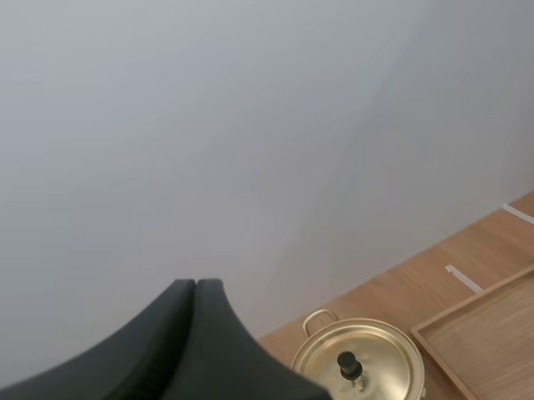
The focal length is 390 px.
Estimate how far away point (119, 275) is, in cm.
57.8
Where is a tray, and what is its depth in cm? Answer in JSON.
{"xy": [494, 344], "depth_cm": 50.5}
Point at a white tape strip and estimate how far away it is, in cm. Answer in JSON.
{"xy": [452, 268], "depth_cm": 64.2}
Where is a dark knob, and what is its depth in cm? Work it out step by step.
Location: (351, 367)
Edge pixels: (340, 354), (357, 377)
Span in pixels = sqrt((357 - 340)^2 + (377 - 354)^2) = 29 px
Actual span ≈ 3.4 cm
Depth = focal length * actual span / span in pixels = 390 * 3.4 / 29 = 45.7 cm
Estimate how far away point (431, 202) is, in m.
0.661
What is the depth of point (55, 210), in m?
0.509
